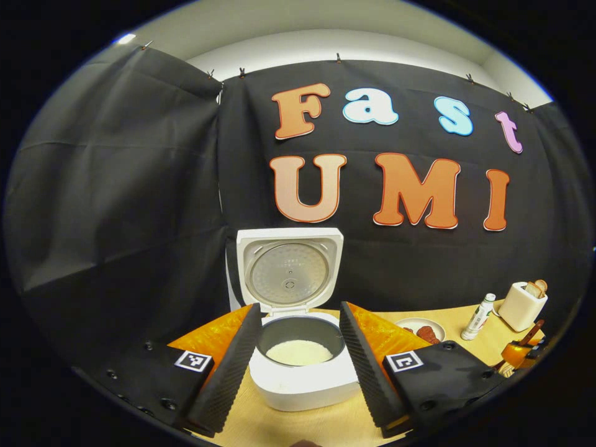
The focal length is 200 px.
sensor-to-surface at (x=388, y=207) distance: 68.6 cm
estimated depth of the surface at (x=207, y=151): 85.4 cm
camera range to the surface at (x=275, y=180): 86.1 cm
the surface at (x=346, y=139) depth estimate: 71.5 cm
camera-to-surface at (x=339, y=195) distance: 75.7 cm
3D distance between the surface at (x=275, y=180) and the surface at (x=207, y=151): 39.6 cm
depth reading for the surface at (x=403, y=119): 61.7 cm
